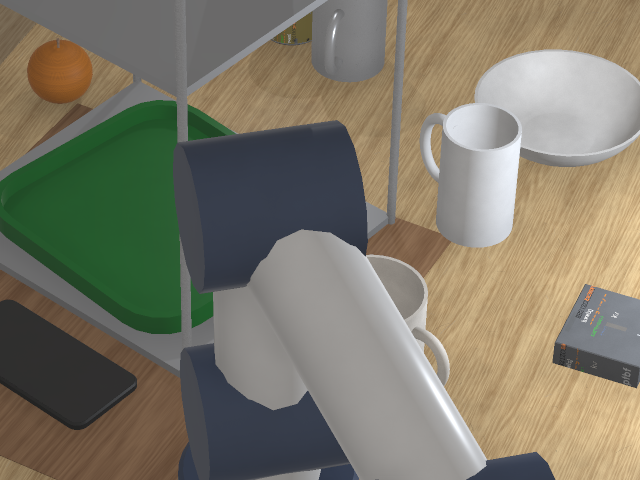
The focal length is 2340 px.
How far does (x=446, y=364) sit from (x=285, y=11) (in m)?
0.315

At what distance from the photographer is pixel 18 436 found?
6.285 ft

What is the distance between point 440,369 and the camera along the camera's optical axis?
1906mm

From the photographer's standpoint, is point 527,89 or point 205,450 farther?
point 527,89

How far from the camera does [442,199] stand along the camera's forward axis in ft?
6.885

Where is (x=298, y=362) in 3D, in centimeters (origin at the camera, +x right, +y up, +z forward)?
(-1.5, -8.6, 164.5)

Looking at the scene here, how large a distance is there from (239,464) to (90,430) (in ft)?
0.689

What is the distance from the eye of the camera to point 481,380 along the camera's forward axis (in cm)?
197.9

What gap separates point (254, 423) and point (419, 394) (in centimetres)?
17.7

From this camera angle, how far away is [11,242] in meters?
2.088

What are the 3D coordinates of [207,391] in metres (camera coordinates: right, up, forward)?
(-0.084, -0.113, 1.745)

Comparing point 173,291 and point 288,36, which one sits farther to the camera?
point 288,36

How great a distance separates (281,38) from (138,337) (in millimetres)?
453

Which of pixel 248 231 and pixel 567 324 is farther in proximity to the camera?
pixel 567 324

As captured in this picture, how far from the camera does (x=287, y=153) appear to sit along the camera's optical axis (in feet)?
5.400

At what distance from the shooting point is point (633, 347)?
6.487ft

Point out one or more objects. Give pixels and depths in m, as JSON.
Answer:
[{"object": "phone", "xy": [57, 369], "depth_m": 1.965}]

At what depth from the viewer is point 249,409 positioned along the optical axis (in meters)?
1.746
